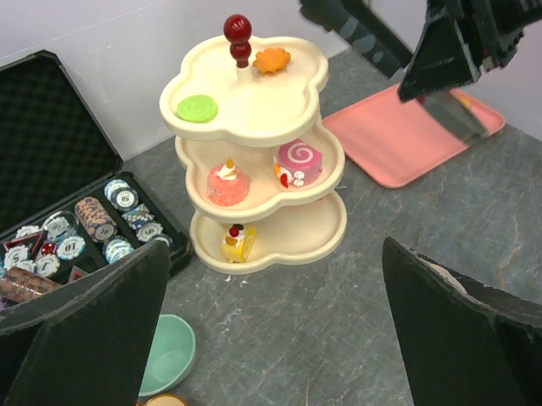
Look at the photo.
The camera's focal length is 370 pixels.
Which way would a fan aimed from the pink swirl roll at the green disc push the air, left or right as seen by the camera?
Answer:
left
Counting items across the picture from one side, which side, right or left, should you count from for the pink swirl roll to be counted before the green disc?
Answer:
right
